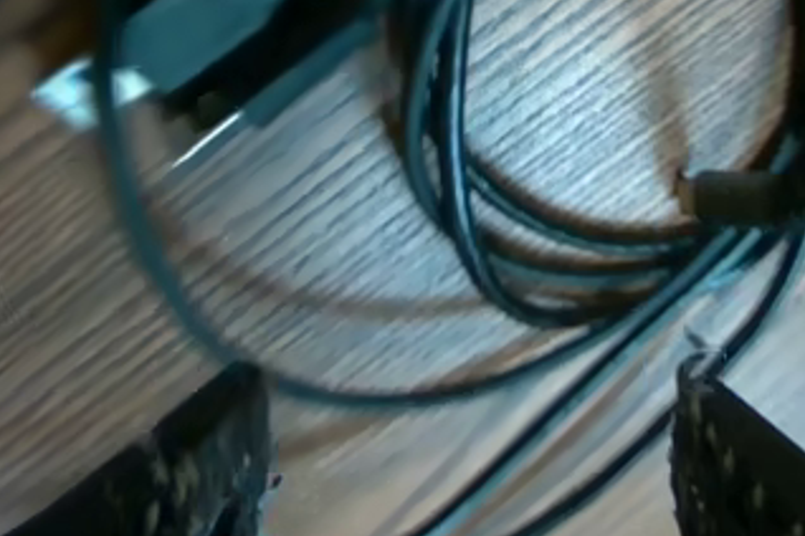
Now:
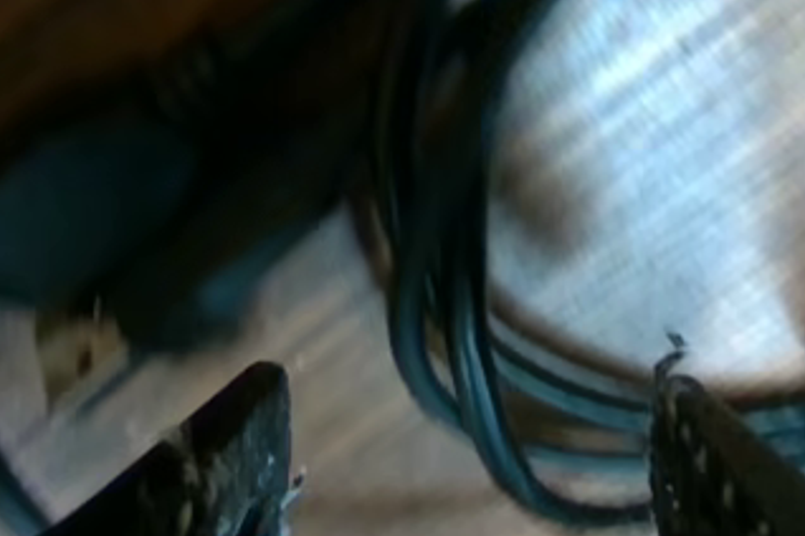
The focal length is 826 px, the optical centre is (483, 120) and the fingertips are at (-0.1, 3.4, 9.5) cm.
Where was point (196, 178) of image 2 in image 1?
out of view
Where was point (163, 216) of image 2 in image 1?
[266, 23]
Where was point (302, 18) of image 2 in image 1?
out of view
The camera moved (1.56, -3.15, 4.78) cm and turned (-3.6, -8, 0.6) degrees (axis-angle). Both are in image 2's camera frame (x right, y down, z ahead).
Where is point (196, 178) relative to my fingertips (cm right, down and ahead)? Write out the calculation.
Same point in image 1: out of view, so can't triangulate
Depth ≈ 8.3 cm
Right of the camera = (x − centre x) × depth / focal length = (196 − 483) × 8.3 / 826 = -2.9 cm
Down from the camera = (y − centre y) × depth / focal length = (178 − 120) × 8.3 / 826 = 0.6 cm
Offset = (right, down, depth) − fingertips = (-2.9, 0.6, 8.3) − (-0.1, 3.4, 9.5) = (-2.8, -2.8, -1.2) cm
Would the fingertips close on that exact spot? no
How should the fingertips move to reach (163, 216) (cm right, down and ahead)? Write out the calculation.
Same point in image 1: (266, 23)
Lens distortion: small
With the camera's turn undone = (266, 23) rotated by (3.6, 8, -0.6) degrees = (383, -25)
Disparity in y = -25 − 216 = -241 px
Pixels from centre = -25 − 120 = -145 px
Depth = (focal length × move down − pixels from centre × move ahead) / disparity = (826 × (-3.15) − (-145) × 4.78) / (-241) = (-2601.9 − (-693.1)) / (-241) = -1908.8 / (-241) = 7.9 cm
Right of the camera = (x − centre x) × depth / focal length = (163 − 483) × 7.9 / 826 = -3.1 cm
Down from the camera = (y − centre y) × depth / focal length = (216 − 120) × 7.9 / 826 = 0.9 cm
Offset = (right, down, depth) − fingertips = (-3.1, 0.9, 7.9) − (-0.1, 3.4, 9.5) = (-3.0, -2.5, -1.6) cm
Would the fingertips close on that exact spot? no
